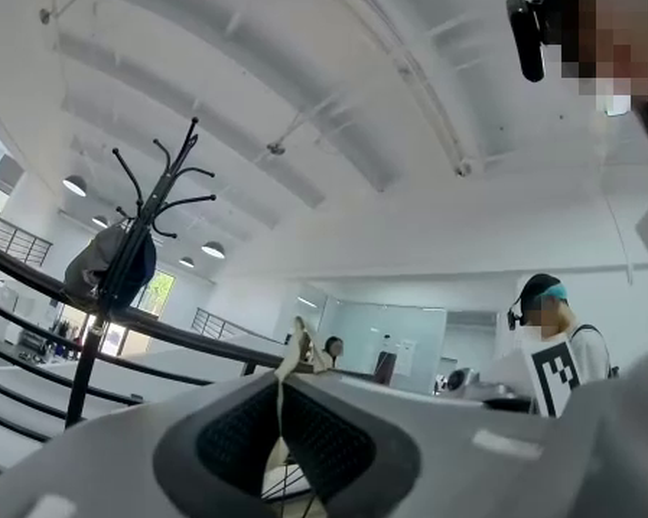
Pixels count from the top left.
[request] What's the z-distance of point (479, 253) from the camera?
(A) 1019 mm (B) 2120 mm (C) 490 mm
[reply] B
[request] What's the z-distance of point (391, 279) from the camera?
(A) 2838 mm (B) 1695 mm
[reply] A
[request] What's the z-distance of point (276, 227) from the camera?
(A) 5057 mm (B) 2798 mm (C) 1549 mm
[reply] A
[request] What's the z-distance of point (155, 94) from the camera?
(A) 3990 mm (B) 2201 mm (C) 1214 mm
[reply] B
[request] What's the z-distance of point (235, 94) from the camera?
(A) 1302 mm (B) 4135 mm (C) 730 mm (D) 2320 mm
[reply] D
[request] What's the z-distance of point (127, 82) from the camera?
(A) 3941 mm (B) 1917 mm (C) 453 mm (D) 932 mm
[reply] B
